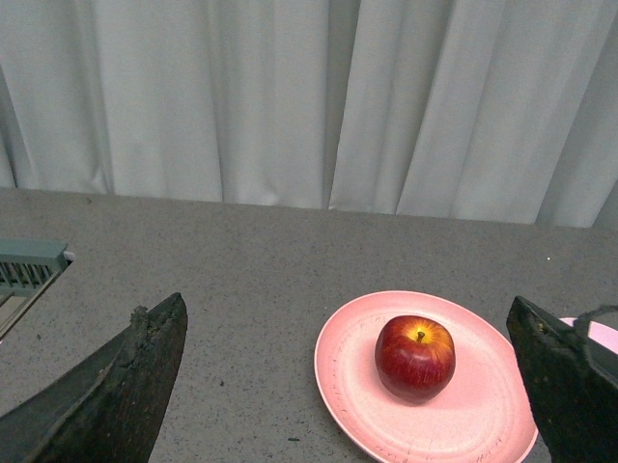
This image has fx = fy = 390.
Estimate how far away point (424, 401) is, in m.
0.391
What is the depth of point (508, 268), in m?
0.609
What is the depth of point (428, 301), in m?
0.492
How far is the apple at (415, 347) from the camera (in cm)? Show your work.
Actual size ≈ 8.2 cm
Endpoints: (415, 315), (415, 401)
Size in the image = 401 - 315 = 86 px
Distance = focal length × actual size / size in the image = 390 × 8.2 / 86 = 37.2 cm
